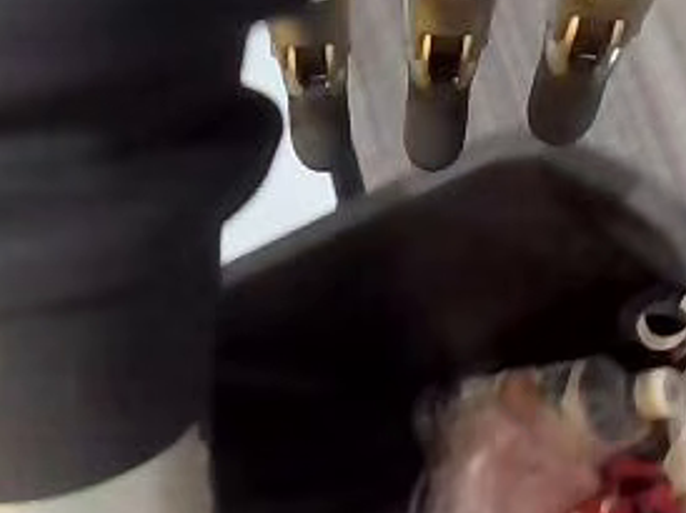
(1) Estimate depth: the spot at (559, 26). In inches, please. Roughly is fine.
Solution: Depth: 6 inches.
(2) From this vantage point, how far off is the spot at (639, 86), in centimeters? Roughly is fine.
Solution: Its depth is about 65 centimeters.
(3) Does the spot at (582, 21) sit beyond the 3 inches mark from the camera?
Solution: yes
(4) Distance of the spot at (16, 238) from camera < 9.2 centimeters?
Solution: yes
